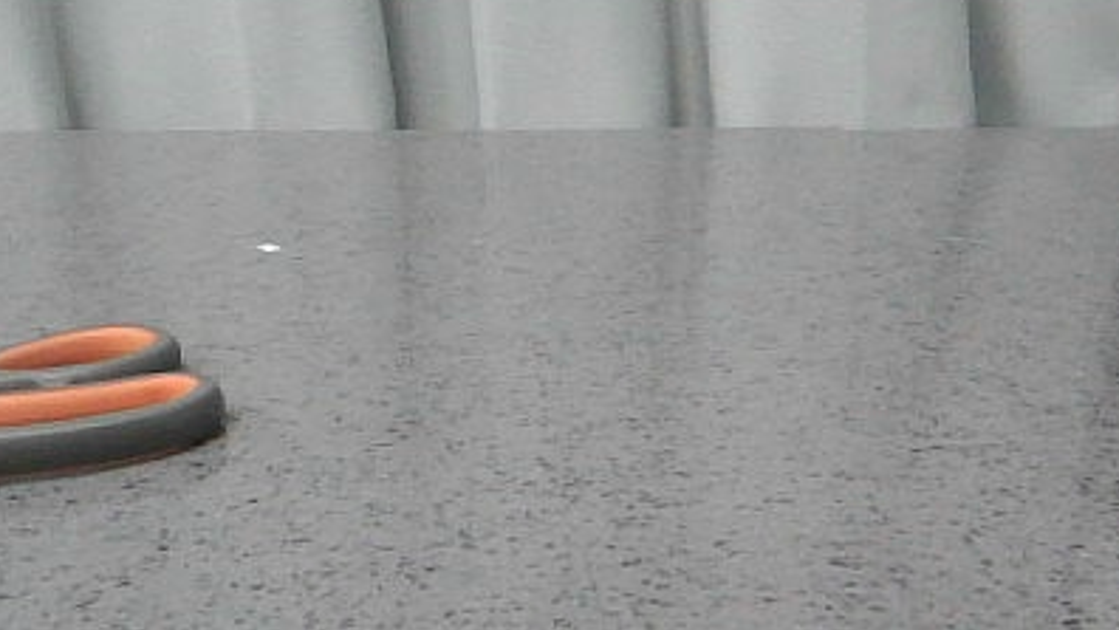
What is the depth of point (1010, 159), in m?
0.722
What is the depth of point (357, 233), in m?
0.690
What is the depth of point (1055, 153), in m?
0.713
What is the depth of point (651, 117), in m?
0.680
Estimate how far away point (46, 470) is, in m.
0.315
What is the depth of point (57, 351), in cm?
37.2
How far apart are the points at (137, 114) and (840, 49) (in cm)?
35.7
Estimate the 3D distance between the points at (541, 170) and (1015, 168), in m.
0.247
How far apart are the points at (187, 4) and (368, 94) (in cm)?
11.0
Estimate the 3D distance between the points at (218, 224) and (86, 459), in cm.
44.6
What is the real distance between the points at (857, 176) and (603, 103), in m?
0.129
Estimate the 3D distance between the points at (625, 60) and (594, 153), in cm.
4.7
